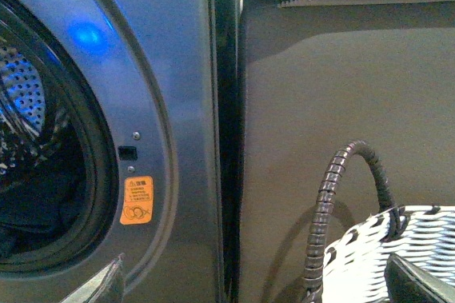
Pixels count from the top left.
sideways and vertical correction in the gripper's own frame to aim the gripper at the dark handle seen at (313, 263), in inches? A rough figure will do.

2 right, 3 down

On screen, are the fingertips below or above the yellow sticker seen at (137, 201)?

Below.

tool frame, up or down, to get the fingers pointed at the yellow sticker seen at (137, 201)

down

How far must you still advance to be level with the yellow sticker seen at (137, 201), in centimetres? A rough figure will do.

22

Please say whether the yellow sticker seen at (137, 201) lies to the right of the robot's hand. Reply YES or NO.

NO.

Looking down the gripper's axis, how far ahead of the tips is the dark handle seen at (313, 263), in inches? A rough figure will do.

3

